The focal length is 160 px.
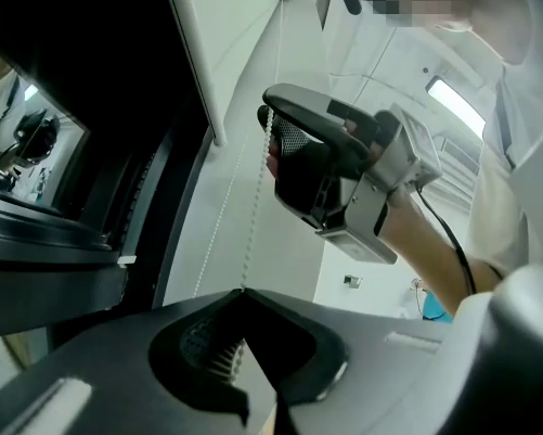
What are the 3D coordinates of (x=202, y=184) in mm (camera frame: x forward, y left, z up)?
(252, 114, 55)

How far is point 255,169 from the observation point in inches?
10.69

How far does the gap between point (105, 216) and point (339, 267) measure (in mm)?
2174

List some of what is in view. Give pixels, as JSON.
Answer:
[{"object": "blind", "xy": [224, 1]}, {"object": "chain", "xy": [253, 219]}]

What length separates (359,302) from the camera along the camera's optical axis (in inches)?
73.54

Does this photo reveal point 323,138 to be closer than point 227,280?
Yes

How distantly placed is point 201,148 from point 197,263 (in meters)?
0.184

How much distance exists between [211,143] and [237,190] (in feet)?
0.342

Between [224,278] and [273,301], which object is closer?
[273,301]

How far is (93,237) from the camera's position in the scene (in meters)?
0.126

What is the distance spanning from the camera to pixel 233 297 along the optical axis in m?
0.093

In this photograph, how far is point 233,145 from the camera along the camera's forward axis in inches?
10.75

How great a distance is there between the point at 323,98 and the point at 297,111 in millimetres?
28

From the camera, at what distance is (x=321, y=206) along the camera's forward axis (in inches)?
6.41

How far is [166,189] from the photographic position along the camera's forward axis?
0.673ft

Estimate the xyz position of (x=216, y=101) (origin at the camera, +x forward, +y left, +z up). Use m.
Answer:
(0.240, 0.092, 0.207)

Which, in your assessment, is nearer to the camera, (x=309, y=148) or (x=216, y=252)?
(x=309, y=148)

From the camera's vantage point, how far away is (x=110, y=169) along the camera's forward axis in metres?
0.148
